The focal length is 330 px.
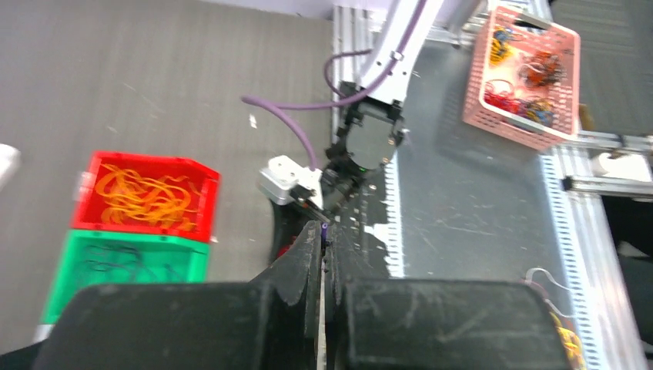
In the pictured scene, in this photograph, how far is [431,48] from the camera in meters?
0.79

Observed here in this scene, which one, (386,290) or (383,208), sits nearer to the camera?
(386,290)

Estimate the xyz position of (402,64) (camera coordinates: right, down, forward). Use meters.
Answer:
(0.092, -0.149, 0.402)

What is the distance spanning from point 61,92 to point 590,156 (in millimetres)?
1109

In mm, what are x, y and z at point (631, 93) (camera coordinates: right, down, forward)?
(1888, -577, 2036)

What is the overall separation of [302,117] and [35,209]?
474mm

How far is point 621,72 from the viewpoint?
6.822 ft

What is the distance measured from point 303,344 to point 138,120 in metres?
0.66

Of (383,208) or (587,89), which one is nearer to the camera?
(383,208)

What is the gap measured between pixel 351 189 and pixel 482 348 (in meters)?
0.41

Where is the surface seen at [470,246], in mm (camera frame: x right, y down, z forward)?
(275, 113, 634)

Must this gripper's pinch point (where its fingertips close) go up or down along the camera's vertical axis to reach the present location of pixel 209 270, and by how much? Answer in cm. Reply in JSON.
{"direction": "down", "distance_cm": 11.8}

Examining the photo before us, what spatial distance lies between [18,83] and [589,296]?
1.14 metres

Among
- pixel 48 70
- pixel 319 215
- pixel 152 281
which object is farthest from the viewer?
pixel 48 70

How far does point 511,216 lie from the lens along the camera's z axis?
0.67 meters

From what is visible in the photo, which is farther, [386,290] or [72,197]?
[72,197]

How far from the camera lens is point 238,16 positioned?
72.2cm

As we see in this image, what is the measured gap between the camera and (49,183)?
54.4 cm

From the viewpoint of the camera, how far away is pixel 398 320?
32mm

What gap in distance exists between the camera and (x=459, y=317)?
0.106ft

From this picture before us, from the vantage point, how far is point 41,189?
539 millimetres

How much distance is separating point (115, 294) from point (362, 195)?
0.60 m

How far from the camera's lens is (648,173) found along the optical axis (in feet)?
2.52

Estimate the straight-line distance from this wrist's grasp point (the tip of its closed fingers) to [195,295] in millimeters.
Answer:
116

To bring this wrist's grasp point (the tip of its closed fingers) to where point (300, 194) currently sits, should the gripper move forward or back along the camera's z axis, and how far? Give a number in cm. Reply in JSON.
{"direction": "forward", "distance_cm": 20.6}

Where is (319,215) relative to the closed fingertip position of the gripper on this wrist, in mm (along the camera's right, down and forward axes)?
(-6, 16, 246)

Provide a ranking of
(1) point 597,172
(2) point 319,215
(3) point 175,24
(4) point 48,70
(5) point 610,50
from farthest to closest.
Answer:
(5) point 610,50, (1) point 597,172, (3) point 175,24, (4) point 48,70, (2) point 319,215
